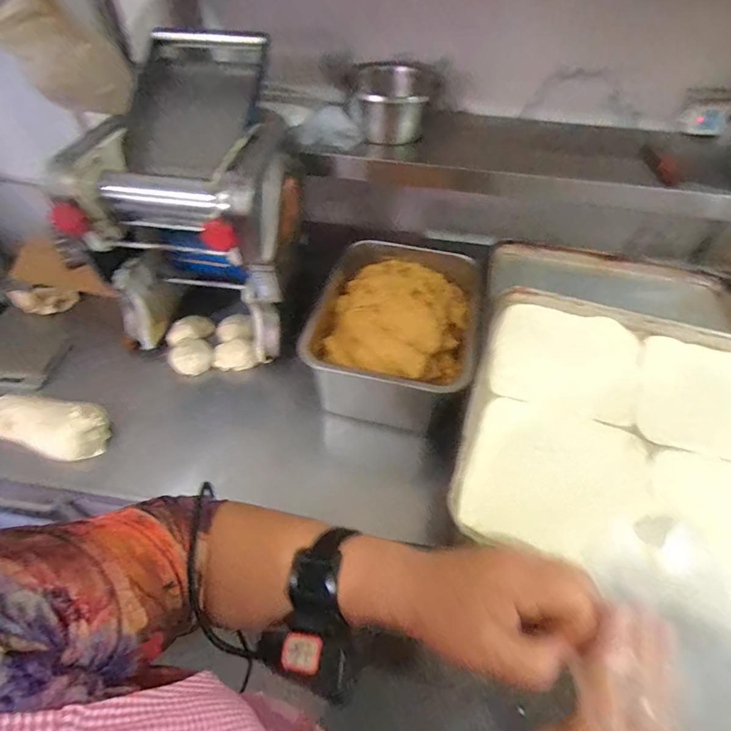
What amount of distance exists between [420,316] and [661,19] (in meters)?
0.75

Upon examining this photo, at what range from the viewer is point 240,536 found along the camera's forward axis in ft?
1.12

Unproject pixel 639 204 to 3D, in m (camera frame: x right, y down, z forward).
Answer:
(0.641, -0.378, 1.029)

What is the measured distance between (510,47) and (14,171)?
3.947 ft

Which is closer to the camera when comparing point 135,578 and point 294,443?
point 135,578

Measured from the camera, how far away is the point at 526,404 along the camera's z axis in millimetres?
538

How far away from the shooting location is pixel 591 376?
57.4cm

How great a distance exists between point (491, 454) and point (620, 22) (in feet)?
2.93

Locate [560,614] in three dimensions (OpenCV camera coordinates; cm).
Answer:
(10.9, 13.9, 24.6)

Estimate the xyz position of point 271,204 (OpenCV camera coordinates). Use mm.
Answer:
(-129, -220, 600)

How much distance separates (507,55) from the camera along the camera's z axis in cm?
87.4

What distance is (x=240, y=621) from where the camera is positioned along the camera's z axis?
1.089ft

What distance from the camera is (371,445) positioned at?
79.8 centimetres

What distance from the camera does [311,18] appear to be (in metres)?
0.76

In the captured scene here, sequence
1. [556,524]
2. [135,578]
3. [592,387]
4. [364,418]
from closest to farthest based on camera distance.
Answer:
[135,578] < [556,524] < [592,387] < [364,418]

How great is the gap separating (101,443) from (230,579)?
0.48 meters

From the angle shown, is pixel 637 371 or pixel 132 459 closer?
pixel 637 371

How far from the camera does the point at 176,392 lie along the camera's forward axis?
811 mm

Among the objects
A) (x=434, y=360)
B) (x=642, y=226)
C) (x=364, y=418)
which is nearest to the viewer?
(x=434, y=360)

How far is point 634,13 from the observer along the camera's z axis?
819mm

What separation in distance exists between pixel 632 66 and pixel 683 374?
69.7 cm

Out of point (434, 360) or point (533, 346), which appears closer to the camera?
point (533, 346)

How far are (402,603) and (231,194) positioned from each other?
530mm
